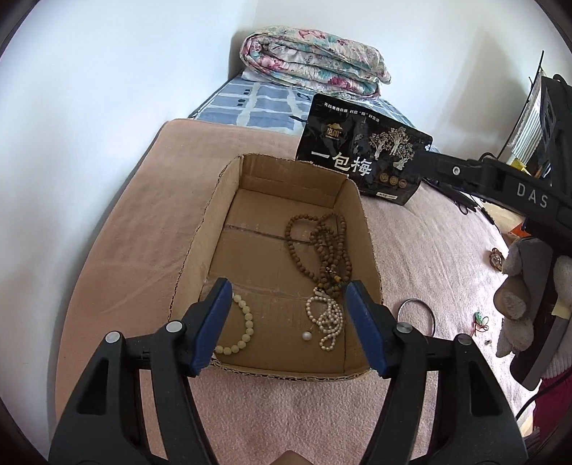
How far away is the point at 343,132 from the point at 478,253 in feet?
1.335

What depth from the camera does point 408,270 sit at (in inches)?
11.72

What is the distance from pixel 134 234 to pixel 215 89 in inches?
29.17

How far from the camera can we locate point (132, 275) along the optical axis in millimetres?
209

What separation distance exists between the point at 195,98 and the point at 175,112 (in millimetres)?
150

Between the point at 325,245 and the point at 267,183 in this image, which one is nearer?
the point at 325,245

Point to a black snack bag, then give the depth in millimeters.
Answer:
[363,152], 348 millimeters

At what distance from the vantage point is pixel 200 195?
310mm

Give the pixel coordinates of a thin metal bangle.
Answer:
(413, 299)

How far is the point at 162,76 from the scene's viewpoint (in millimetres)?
317

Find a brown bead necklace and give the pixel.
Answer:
[331,246]

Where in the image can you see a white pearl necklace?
(330, 316)

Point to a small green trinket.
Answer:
[480, 317]

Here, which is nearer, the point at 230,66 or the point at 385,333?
the point at 385,333

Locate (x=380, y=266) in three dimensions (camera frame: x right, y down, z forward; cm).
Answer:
(13.4, 4.9, 29.4)

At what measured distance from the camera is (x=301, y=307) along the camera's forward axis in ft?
0.743

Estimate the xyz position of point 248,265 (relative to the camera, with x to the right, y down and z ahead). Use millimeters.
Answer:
(-42, 37, 251)

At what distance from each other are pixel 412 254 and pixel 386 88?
5.027 ft

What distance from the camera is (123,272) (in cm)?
20.7

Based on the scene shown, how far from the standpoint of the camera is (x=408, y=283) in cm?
28.1

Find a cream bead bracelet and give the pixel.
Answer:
(247,323)

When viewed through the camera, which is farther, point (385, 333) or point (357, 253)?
point (357, 253)

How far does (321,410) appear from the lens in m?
0.165
